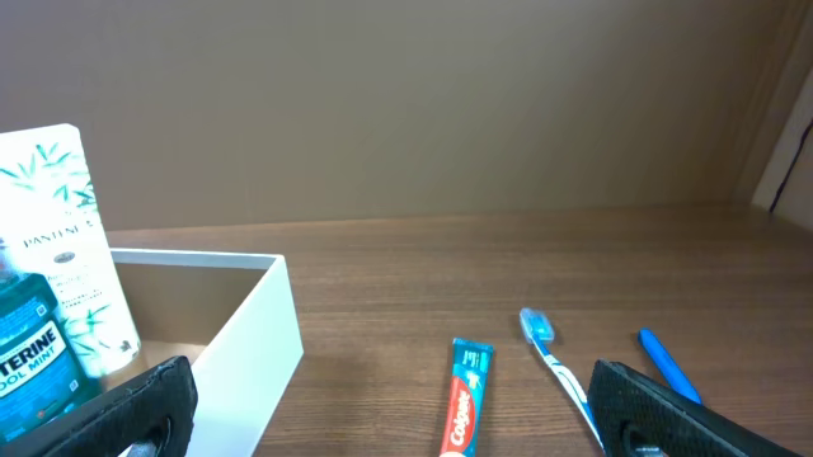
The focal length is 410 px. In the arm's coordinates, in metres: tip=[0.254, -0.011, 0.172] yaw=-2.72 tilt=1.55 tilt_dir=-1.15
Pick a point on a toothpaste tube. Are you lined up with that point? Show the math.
Toothpaste tube: pixel (473, 353)
Spot straight below the gripper: below the picture
Offset right in the picture ≈ 0.052 m
Offset up in the picture ≈ 0.197 m
Picture right, in the arm's axes = (cos(yaw), sin(yaw)) = (cos(-2.72), sin(-2.72)) = (-0.912, -0.409)
Picture up, in the arm's axes = (-sin(yaw), cos(yaw)) = (0.409, -0.912)
Move = offset right · picture right + offset up · picture up = 0.052 · (-0.912, -0.409) + 0.197 · (0.409, -0.912) = (0.033, -0.201) m
New position = tip + move = (0.254, -0.011) + (0.033, -0.201) = (0.287, -0.212) m
Distance to move = √(0.033² + (-0.201)²) = 0.204 m
Lined up (within 0.02 m)? 0.204 ≥ 0.02, so no
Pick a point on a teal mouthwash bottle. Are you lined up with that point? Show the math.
Teal mouthwash bottle: pixel (46, 386)
Spot straight below the gripper: below the picture
Offset right in the picture ≈ -0.235 m
Offset up in the picture ≈ 0.122 m
Picture right, in the arm's axes = (cos(yaw), sin(yaw)) = (cos(-2.72), sin(-2.72)) = (-0.912, -0.409)
Picture up, in the arm's axes = (-sin(yaw), cos(yaw)) = (0.409, -0.912)
Move = offset right · picture right + offset up · picture up = -0.235 · (-0.912, -0.409) + 0.122 · (0.409, -0.912) = (0.264, -0.015) m
New position = tip + move = (0.254, -0.011) + (0.264, -0.015) = (0.518, -0.026) m
Distance to move = √(0.264² + (-0.015)²) = 0.264 m
Lined up (within 0.02 m)? 0.264 ≥ 0.02, so no
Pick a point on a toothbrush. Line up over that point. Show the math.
Toothbrush: pixel (537, 329)
Spot straight below the gripper: below the picture
Offset right in the picture ≈ 0.114 m
Offset up in the picture ≈ 0.226 m
Picture right, in the arm's axes = (cos(yaw), sin(yaw)) = (cos(-2.72), sin(-2.72)) = (-0.912, -0.409)
Picture up, in the arm's axes = (-sin(yaw), cos(yaw)) = (0.409, -0.912)
Move = offset right · picture right + offset up · picture up = 0.114 · (-0.912, -0.409) + 0.226 · (0.409, -0.912) = (-0.012, -0.253) m
New position = tip + move = (0.254, -0.011) + (-0.012, -0.253) = (0.242, -0.264) m
Distance to move = √((-0.012)² + (-0.253)²) = 0.253 m
Lined up before moving (within 0.02 m)? 0.253 ≥ 0.02, so no
